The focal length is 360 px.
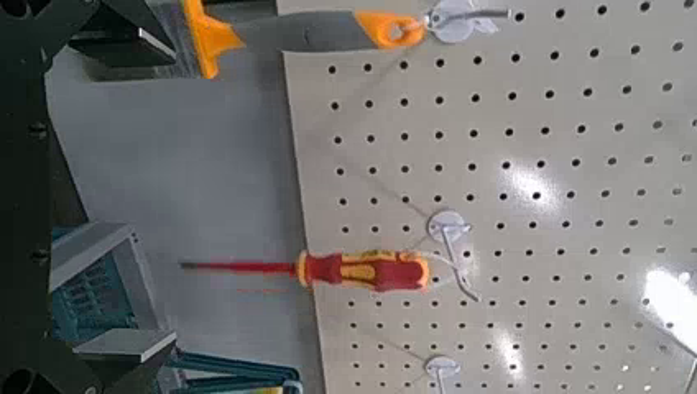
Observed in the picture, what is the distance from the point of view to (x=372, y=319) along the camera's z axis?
0.38 metres

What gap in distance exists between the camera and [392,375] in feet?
1.34

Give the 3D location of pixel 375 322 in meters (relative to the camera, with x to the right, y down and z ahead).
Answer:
(0.027, 0.131, 0.383)

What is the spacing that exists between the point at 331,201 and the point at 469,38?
6.97 inches

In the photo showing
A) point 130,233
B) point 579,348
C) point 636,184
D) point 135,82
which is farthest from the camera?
point 579,348

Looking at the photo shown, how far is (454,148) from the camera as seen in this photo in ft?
1.00

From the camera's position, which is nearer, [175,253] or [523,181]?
[523,181]

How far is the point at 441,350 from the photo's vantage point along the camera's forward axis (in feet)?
1.28

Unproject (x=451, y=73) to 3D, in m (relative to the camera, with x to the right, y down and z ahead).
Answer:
(0.080, -0.102, 0.282)

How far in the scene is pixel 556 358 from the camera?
38.1 cm

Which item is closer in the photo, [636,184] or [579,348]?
[636,184]

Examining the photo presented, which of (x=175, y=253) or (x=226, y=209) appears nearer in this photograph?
(x=226, y=209)

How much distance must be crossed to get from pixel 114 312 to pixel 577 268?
413 mm

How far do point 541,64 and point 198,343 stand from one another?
0.49m

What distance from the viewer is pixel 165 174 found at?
0.37 m

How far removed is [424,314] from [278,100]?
26.1 cm

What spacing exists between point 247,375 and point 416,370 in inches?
7.72

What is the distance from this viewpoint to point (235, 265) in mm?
398

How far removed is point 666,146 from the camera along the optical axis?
0.29 meters

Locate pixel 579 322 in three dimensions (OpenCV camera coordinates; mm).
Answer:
(233, 124, 361)

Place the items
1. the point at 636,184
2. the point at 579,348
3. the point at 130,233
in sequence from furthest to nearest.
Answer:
the point at 579,348 → the point at 636,184 → the point at 130,233

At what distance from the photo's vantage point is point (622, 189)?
0.31m

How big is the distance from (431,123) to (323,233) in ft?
0.47
